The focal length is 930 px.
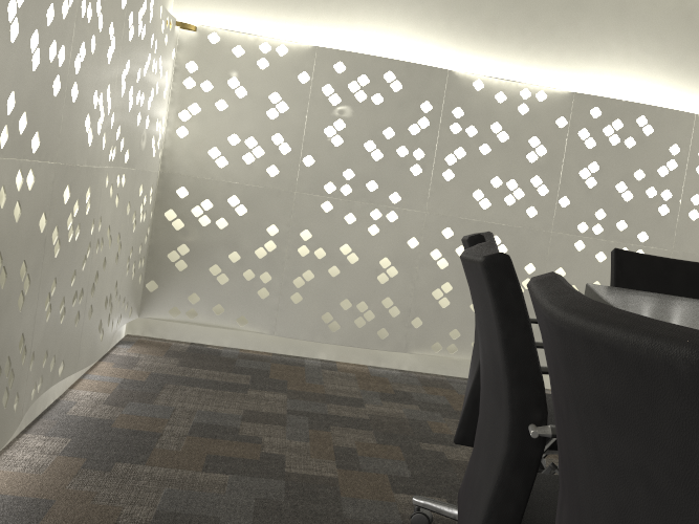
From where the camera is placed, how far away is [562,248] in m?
4.27

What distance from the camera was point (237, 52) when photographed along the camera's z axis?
167 inches

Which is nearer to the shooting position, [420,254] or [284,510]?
[284,510]

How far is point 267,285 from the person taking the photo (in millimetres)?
4198

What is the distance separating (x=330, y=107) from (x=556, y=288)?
11.2 feet

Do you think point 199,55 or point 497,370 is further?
point 199,55

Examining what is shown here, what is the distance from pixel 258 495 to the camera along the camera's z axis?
2.40 metres

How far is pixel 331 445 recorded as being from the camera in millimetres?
2943

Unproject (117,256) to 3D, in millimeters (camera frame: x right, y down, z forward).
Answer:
(-833, -21, 3429)

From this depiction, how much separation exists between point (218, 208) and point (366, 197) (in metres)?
0.66

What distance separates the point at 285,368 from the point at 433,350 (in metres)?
0.76

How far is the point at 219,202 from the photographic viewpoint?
13.6ft

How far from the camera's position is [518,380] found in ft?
3.86

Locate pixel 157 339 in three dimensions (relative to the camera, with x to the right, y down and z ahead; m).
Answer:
(-0.87, 0.35, 4.31)

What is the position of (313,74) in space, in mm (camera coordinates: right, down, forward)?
(-156, -828, 4126)

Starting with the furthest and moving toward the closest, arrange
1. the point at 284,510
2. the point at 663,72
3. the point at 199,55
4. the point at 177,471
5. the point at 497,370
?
the point at 663,72
the point at 199,55
the point at 177,471
the point at 284,510
the point at 497,370

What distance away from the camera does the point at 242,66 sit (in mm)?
4116

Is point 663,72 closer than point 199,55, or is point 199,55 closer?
point 199,55

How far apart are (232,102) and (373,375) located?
4.47 feet

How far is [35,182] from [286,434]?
1.19m

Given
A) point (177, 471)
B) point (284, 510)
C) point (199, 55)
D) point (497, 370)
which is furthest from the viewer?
point (199, 55)

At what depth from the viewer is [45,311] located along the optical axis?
2.48m

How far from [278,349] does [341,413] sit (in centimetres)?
103
